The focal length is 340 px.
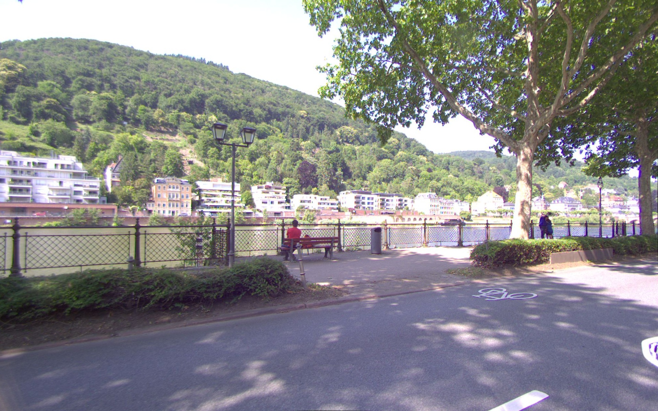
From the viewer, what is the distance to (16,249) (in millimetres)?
7294

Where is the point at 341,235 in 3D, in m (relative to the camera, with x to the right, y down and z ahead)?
(0.42, 1.10, 13.89)

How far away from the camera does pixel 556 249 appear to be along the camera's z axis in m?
11.1

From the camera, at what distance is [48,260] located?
25.3 ft

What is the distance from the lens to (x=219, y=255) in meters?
10.3

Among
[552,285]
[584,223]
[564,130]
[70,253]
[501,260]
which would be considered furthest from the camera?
[564,130]

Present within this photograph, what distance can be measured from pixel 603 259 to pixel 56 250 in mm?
16625

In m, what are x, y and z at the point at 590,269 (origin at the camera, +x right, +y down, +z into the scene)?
(7.34, 1.68, 9.56)

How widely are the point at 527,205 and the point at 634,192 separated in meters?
13.4

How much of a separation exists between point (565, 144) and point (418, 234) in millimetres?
22817

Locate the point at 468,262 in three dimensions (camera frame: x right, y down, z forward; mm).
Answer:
(4059, 1553, 10003)

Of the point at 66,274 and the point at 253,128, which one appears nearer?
the point at 66,274

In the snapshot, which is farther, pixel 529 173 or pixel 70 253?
pixel 529 173

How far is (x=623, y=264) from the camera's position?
10636mm

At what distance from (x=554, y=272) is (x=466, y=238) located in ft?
27.2

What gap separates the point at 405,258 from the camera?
436 inches

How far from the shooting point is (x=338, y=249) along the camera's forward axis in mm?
13552

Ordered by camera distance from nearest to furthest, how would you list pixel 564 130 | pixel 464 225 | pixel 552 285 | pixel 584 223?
pixel 552 285 → pixel 464 225 → pixel 584 223 → pixel 564 130

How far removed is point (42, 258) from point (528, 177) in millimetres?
16016

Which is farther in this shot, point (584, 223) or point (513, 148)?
point (584, 223)

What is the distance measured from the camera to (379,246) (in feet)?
48.8

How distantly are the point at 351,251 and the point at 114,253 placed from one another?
295 inches

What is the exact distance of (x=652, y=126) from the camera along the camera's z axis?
30.6 m
